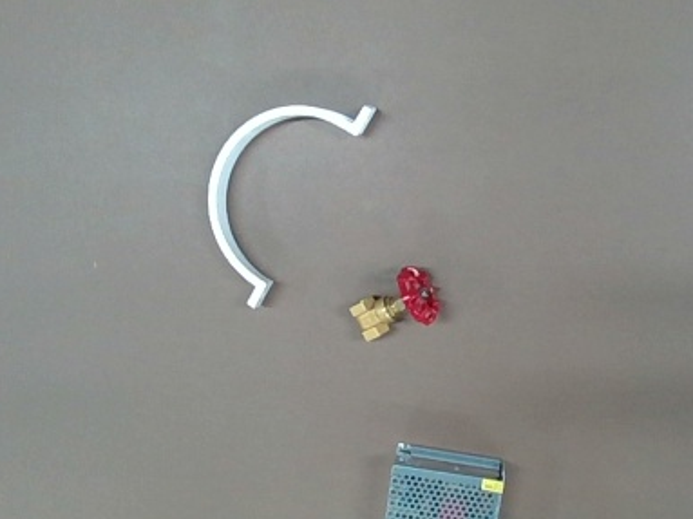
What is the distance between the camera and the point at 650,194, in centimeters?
57.5 cm
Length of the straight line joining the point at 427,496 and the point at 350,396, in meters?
0.114 m
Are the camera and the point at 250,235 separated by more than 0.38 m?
yes
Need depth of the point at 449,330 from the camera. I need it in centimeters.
61.7 cm
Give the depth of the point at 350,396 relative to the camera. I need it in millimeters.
640 mm
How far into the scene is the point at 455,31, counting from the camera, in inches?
23.4 in
